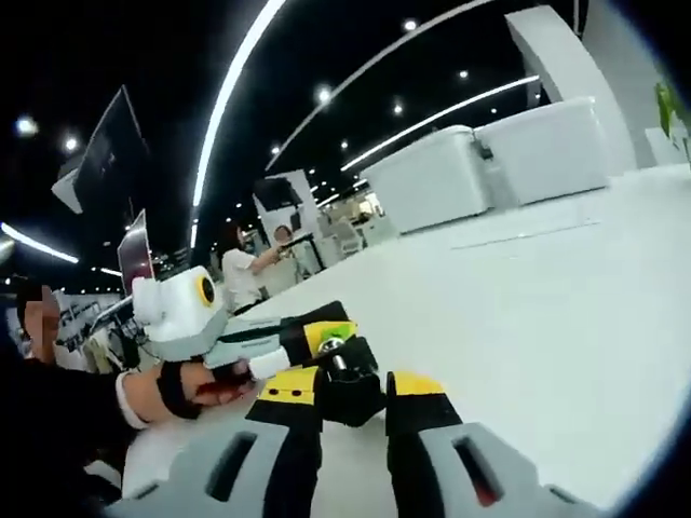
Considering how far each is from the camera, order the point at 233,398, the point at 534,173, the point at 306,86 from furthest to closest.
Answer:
the point at 306,86
the point at 534,173
the point at 233,398

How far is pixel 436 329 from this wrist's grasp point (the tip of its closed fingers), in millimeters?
84

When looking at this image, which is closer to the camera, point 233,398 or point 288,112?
point 233,398

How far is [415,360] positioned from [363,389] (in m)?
0.077

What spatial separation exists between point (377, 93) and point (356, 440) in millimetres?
4328

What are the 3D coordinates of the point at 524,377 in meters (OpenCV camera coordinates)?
(0.098, 0.068, 0.092)

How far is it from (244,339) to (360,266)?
0.430 meters

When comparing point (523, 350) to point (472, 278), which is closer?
point (523, 350)

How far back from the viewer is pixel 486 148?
53.0cm

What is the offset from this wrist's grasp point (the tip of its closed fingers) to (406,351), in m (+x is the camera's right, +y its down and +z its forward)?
(0.031, 0.020, 0.046)

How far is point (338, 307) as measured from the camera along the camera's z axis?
19.6 centimetres

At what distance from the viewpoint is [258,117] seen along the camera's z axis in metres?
2.698

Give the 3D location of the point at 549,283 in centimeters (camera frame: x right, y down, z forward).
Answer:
(18.5, 2.2, 15.8)

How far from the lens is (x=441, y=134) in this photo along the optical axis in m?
0.551

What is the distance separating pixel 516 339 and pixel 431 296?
0.135 meters

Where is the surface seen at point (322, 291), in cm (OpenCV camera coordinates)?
(-7.0, 6.8, 47.3)

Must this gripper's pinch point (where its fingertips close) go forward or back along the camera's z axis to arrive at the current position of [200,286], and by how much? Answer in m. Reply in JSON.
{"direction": "forward", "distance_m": 0.025}

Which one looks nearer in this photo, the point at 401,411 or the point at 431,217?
the point at 401,411

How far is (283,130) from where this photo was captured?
3.311 m

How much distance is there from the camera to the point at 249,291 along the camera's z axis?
4.931 feet

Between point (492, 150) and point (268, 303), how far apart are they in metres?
0.742

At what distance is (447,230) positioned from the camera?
59.8 cm

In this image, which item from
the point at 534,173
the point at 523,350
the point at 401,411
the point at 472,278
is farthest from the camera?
the point at 534,173

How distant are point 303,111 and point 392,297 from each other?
12.372 ft

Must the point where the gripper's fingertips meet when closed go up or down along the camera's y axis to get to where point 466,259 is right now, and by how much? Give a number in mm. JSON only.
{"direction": "up", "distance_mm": 56}

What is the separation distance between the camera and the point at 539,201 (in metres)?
0.477

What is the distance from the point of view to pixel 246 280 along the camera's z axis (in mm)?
1500
